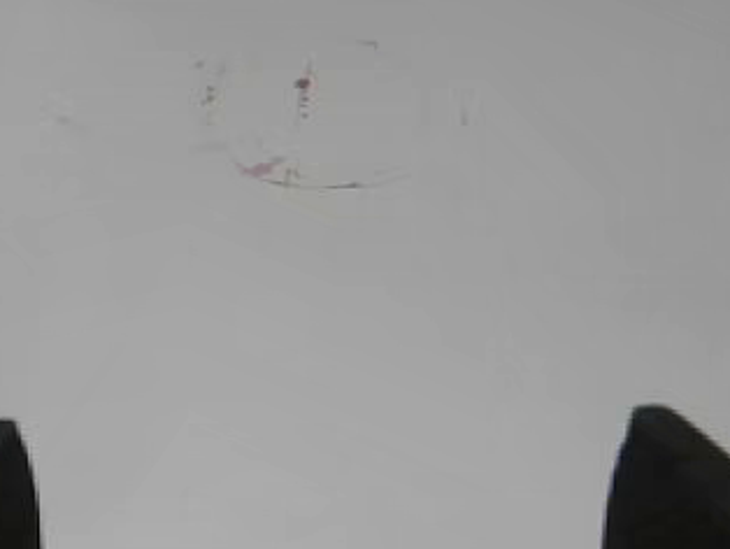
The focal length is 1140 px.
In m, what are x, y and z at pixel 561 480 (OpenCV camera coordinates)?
(0.061, 0.064, 0.357)

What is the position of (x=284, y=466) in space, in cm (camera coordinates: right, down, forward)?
(-2.5, 6.0, 35.6)

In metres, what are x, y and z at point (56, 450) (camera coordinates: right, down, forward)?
(-0.096, 0.055, 0.355)

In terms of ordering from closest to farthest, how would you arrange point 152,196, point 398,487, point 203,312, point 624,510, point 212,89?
point 624,510 < point 398,487 < point 203,312 < point 152,196 < point 212,89

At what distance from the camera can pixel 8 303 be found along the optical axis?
391mm

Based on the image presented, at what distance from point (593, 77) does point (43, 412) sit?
0.261m

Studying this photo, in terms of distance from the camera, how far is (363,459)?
35.8 centimetres

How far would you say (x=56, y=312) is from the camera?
15.30 inches

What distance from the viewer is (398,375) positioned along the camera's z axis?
378mm

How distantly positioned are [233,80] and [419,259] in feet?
0.390

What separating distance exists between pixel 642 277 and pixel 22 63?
262mm

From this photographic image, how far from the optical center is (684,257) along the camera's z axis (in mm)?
416

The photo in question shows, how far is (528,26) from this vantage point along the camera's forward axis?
0.496 meters

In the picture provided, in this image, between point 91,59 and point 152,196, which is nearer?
point 152,196

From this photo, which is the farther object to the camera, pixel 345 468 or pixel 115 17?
pixel 115 17

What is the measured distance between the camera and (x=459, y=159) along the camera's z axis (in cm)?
44.3

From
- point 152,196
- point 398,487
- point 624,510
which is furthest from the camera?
point 152,196

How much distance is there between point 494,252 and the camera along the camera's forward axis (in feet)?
1.359

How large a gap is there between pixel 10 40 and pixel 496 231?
0.221m

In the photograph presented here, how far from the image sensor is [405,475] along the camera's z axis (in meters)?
0.356

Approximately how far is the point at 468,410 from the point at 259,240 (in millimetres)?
101

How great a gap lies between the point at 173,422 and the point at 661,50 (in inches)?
10.51

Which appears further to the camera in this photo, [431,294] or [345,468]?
[431,294]
